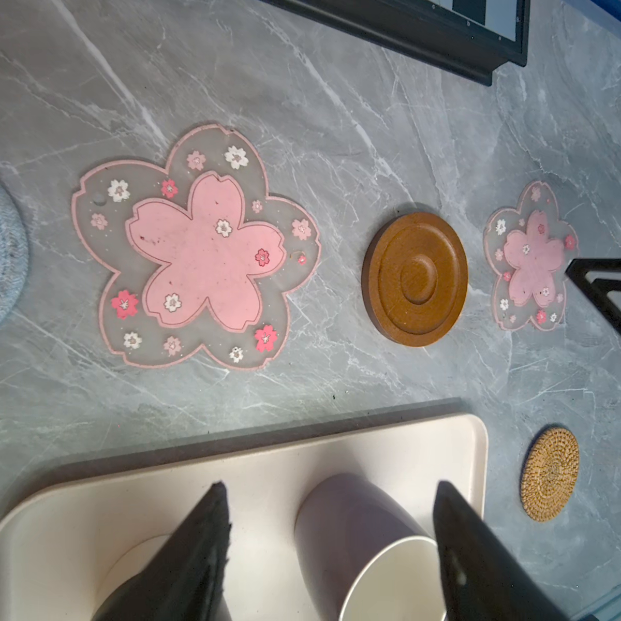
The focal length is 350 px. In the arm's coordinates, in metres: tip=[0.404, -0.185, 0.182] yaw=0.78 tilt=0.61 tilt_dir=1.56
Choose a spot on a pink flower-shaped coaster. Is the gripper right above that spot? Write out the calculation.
Pink flower-shaped coaster: at (205, 247)
Spot straight below the gripper: (221, 371)
Error right in the picture ~ -0.010 m
Error up in the picture ~ 0.080 m
Picture right, in the arm's axes = (cos(yaw), sin(yaw)) = (cos(0.78), sin(0.78)) = (0.711, 0.703)
Picture up, in the arm's axes = (-sin(yaw), cos(yaw)) = (-0.703, 0.711)
Move = error right * picture right + error up * picture up = -0.010 * (0.711, 0.703) + 0.080 * (-0.703, 0.711) = (-0.063, 0.050) m
Goal = tip + move = (0.404, -0.185) + (-0.063, 0.050) = (0.341, -0.135) m
Distance to move = sqrt((-0.063)**2 + 0.050**2) = 0.080 m
Lined up (within 0.02 m)? 0.080 >= 0.02, so no
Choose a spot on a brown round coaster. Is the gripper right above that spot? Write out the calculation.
Brown round coaster: at (415, 268)
Spot straight below the gripper: (221, 371)
Error right in the picture ~ 0.164 m
Error up in the picture ~ 0.069 m
Picture right, in the arm's axes = (cos(yaw), sin(yaw)) = (cos(0.78), sin(0.78)) = (0.711, 0.703)
Picture up, in the arm's axes = (-sin(yaw), cos(yaw)) = (-0.703, 0.711)
Move = error right * picture right + error up * picture up = 0.164 * (0.711, 0.703) + 0.069 * (-0.703, 0.711) = (0.068, 0.164) m
Goal = tip + move = (0.404, -0.185) + (0.068, 0.164) = (0.472, -0.021) m
Distance to move = sqrt(0.068**2 + 0.164**2) = 0.178 m
Lined up (within 0.02 m)? 0.178 >= 0.02, so no
